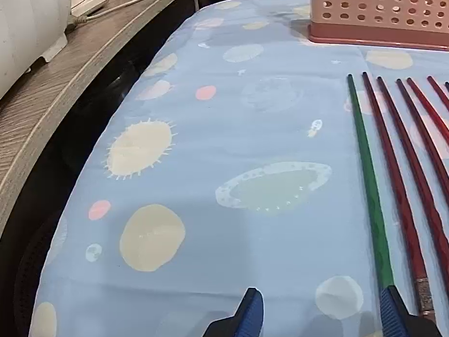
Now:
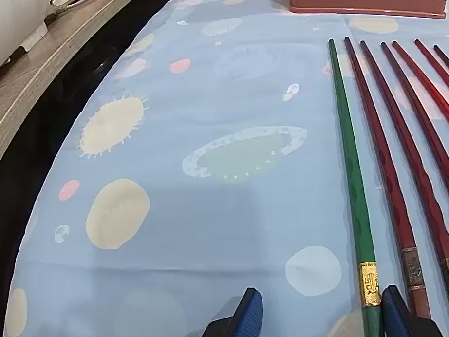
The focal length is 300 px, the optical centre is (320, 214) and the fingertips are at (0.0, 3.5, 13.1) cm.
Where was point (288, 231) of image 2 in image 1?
[315, 262]
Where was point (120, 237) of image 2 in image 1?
[156, 261]
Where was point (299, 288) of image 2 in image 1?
[327, 312]
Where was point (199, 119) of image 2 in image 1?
[229, 150]
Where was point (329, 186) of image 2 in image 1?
[352, 222]
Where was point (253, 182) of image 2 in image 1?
[284, 216]
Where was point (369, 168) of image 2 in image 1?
[388, 205]
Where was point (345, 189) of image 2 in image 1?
[367, 225]
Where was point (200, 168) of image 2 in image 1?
[233, 199]
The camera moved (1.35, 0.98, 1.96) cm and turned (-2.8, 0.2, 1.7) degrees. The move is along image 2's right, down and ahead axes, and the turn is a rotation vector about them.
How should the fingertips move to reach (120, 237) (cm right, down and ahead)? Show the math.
Match in image 1: (156, 261)
Lens distortion: too large to triangulate
Depth by eye ~ 13.9 cm
Right of the camera ~ -11.1 cm
Down from the camera ~ 1.3 cm
From the fingertips = (right, down, depth) - fingertips = (-11.1, 1.3, 13.9) - (0.0, 3.5, 13.1) = (-11.1, -2.2, 0.8) cm
Between the fingers? no
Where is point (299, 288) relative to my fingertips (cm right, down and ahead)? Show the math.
Match in image 1: (327, 312)
Lens distortion: small
With the camera's turn undone = (327, 312) rotated by (2.8, -0.2, -1.7) degrees = (329, 296)
Disparity in x = 329 - 299 = 30 px
Pixels from centre = 329 - 320 = 9 px
Depth = (focal length * move right - pixels from centre * move ahead) / disparity = (300 * 1.35 - 9 * 1.96) / 30 = (405 - 17.64) / 30 = 387.36 / 30 = 12.9 cm
Right of the camera = (x - centre x) * depth / focal length = (299 - 320) * 12.9 / 300 = -0.9 cm
Down from the camera = (y - centre y) * depth / focal length = (288 - 214) * 12.9 / 300 = 3.2 cm
From the fingertips = (right, down, depth) - fingertips = (-0.9, 3.2, 12.9) - (0.0, 3.5, 13.1) = (-0.9, -0.3, -0.2) cm
Between the fingers? yes
